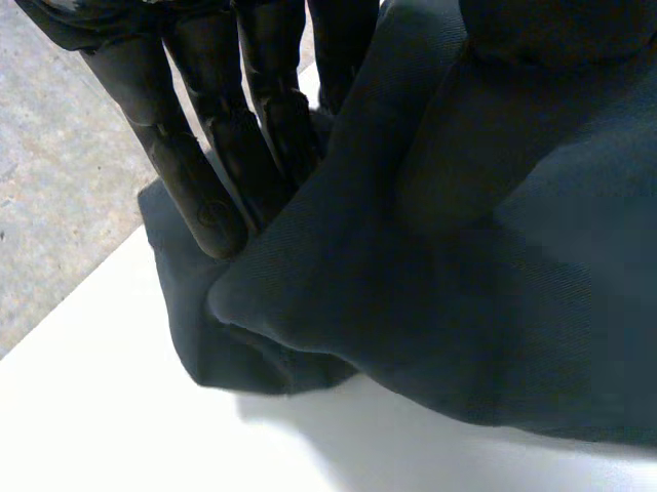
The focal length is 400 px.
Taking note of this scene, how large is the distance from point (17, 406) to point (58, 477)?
130 mm

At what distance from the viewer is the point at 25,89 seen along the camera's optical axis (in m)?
0.454

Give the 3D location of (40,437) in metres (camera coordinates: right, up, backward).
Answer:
(-0.229, -0.149, -0.316)

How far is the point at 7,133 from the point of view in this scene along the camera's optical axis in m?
0.450

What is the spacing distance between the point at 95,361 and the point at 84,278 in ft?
0.644

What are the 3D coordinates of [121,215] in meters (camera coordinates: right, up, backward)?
(-0.277, 0.045, -0.535)

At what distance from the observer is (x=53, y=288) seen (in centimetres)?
50.0

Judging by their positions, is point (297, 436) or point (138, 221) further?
point (138, 221)

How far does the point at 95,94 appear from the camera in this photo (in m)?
0.496

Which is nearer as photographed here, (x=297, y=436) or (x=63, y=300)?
(x=297, y=436)

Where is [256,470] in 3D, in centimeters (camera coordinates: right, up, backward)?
(-4.2, -12.7, -22.9)

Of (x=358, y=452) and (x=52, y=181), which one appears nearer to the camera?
(x=358, y=452)

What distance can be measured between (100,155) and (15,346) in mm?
249

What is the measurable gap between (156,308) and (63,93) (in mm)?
298

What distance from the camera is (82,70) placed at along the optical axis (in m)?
0.484

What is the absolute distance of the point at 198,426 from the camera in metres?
0.263

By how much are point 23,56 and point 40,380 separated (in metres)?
0.355

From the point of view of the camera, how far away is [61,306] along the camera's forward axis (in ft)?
1.587

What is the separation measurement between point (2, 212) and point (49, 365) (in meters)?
0.194

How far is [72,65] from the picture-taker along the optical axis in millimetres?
477

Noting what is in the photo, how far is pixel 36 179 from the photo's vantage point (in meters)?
0.473
